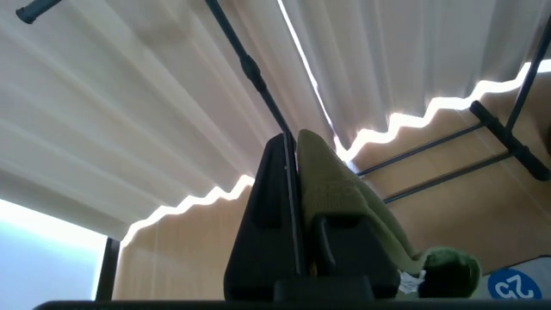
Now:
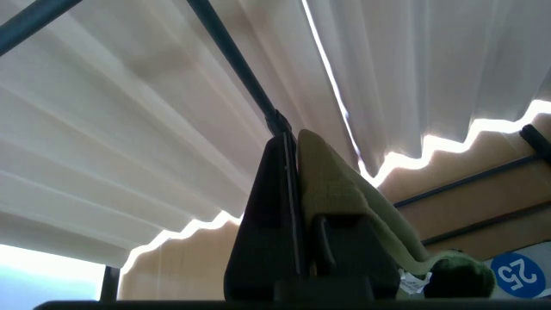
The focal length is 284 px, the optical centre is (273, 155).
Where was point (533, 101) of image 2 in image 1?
[479, 81]
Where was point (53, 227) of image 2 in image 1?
[62, 196]
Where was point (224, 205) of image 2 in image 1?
[217, 180]
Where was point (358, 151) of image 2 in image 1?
[332, 126]
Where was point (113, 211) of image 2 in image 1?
[116, 180]
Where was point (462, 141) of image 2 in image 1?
[422, 116]
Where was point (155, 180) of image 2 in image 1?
[155, 149]
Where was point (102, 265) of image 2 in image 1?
[104, 236]
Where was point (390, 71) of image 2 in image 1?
[349, 47]
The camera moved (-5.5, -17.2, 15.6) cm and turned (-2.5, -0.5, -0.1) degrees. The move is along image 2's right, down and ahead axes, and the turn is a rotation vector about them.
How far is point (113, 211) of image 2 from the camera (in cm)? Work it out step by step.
Match in image 1: (116, 180)
Lens distortion: small
With the camera's turn undone = (116, 180) rotated by (2.5, 0.5, 0.1) degrees = (120, 167)
Disparity in y = 167 - 211 = -44 px
Pixels from centre = 167 - 155 = 12 px
Depth = (focal length × move down - pixels from centre × move ahead) / disparity = (284 × (-17.2) - 12 × 15.6) / (-44) = (-4884.8 - 187.2) / (-44) = -5072 / (-44) = 115.3 cm
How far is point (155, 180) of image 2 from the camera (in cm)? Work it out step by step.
Match in image 1: (155, 149)
Lens distortion: small
With the camera's turn undone = (155, 149) rotated by (2.5, 0.5, 0.1) degrees = (158, 136)
Disparity in y = 136 - 180 = -44 px
Pixels from centre = 136 - 155 = -19 px
Depth = (focal length × move down - pixels from centre × move ahead) / disparity = (284 × (-17.2) - (-19) × 15.6) / (-44) = (-4884.8 - (-296.4)) / (-44) = -4588.4 / (-44) = 104.3 cm
